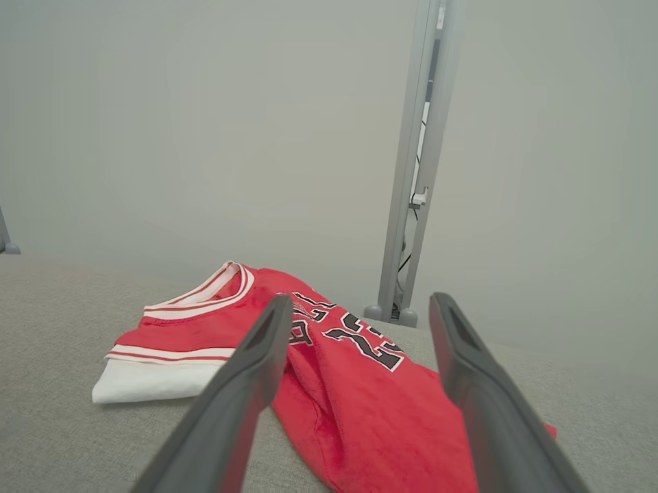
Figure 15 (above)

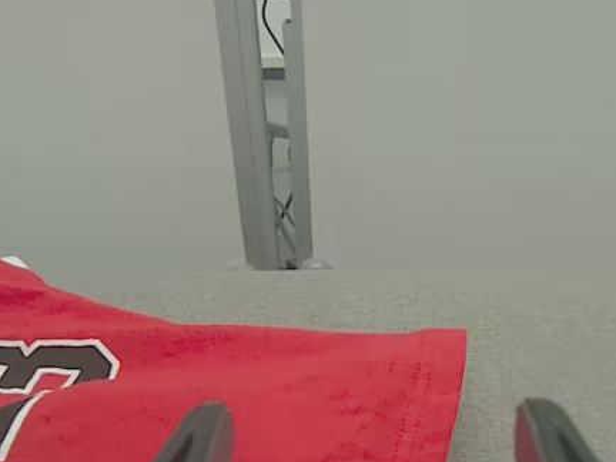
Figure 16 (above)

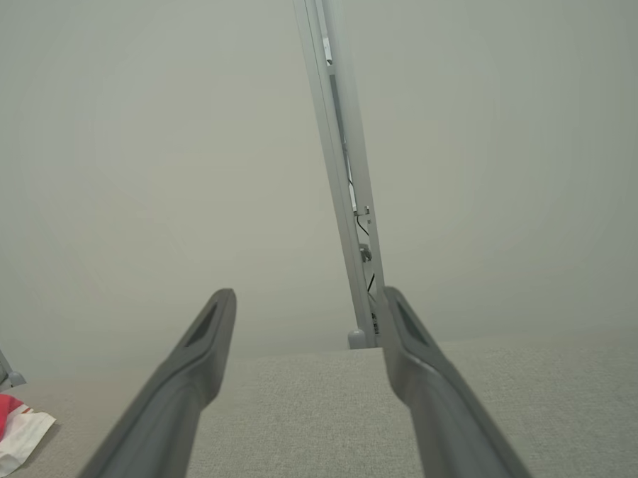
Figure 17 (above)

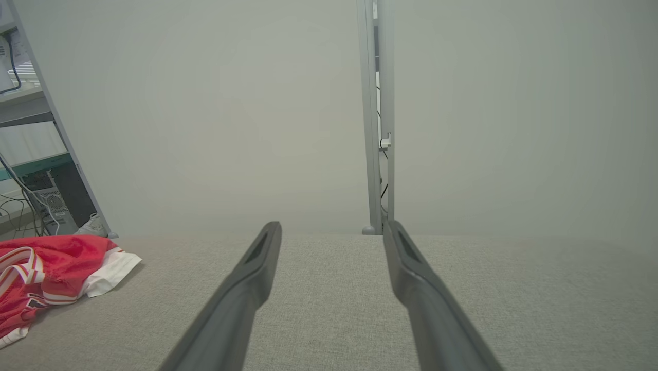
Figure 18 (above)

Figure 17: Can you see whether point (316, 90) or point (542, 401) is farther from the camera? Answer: Point (316, 90).
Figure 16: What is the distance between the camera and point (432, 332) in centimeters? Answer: Around 26.1 cm.
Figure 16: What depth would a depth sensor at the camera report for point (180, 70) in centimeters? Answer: Around 65.9 cm.
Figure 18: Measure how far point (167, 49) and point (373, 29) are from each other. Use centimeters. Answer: Around 51.6 cm.
